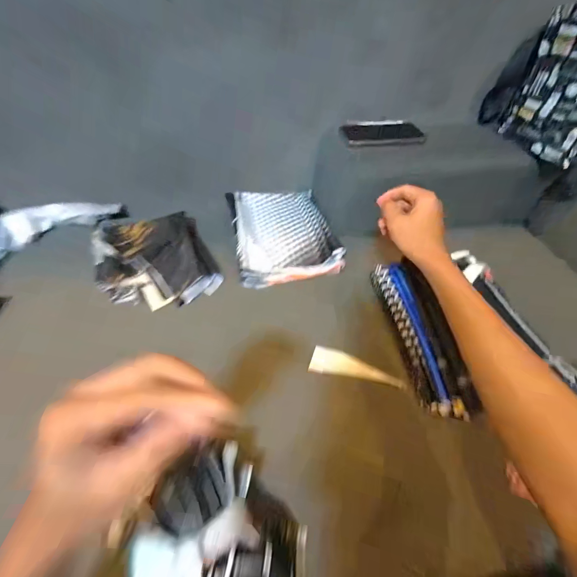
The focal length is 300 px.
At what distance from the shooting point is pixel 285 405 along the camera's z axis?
0.427 m

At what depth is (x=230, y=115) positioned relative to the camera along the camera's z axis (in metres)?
0.644

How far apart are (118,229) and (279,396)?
0.488m

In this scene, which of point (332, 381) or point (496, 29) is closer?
point (332, 381)

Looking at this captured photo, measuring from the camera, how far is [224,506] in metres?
0.288

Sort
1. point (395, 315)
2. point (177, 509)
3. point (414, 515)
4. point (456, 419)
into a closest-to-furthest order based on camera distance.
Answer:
1. point (177, 509)
2. point (414, 515)
3. point (456, 419)
4. point (395, 315)

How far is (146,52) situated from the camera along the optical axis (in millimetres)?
505

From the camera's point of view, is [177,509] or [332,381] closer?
[177,509]

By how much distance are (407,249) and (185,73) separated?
1.728ft

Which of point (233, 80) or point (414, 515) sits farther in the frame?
point (233, 80)

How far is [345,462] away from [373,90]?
30.03 inches

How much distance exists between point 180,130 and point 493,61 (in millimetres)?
674

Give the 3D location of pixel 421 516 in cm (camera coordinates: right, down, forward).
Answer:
(16.1, 27.6, 35.9)

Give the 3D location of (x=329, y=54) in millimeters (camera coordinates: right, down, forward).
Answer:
(88, -510, 646)

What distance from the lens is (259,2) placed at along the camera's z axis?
561 millimetres

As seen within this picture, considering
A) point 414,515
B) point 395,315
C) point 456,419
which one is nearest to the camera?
point 414,515

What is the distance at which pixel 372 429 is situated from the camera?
1.367 ft

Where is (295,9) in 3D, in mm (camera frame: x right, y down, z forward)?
(14, -552, 587)

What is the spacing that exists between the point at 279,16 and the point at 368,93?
24.6 cm

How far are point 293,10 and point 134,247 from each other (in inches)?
22.32

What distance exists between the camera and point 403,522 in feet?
1.178

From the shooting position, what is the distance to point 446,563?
0.331 meters

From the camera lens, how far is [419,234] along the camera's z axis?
364 mm
